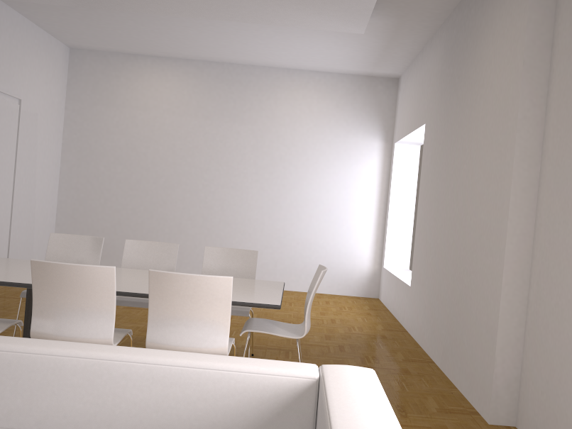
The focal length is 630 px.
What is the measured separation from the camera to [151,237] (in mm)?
10006

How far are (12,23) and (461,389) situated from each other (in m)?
6.88

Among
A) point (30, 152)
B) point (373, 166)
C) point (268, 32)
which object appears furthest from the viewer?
point (373, 166)

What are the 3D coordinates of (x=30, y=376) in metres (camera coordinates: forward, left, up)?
(1.90, 0.76, -0.48)

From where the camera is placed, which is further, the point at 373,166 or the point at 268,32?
the point at 373,166

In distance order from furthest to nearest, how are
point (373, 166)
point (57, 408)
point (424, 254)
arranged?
point (373, 166) → point (424, 254) → point (57, 408)

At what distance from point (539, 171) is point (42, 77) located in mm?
7305

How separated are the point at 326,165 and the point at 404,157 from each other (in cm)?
121

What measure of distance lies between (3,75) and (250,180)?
12.3 feet

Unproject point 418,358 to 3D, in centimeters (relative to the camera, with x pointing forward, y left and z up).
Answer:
(598, -127, -138)

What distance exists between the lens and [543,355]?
12.5 ft

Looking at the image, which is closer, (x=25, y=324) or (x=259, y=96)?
(x=25, y=324)

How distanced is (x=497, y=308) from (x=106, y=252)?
7.21 metres

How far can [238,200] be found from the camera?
393 inches

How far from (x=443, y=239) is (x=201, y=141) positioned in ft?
16.7

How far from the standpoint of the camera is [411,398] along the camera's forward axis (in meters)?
4.64

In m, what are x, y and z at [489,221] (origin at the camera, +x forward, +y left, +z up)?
(4.58, -1.50, -0.05)

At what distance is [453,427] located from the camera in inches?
160

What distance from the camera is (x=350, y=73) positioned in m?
9.86

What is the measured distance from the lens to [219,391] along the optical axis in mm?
1894

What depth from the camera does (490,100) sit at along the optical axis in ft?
15.8

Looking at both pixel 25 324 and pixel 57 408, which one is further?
pixel 25 324

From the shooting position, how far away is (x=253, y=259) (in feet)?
18.3
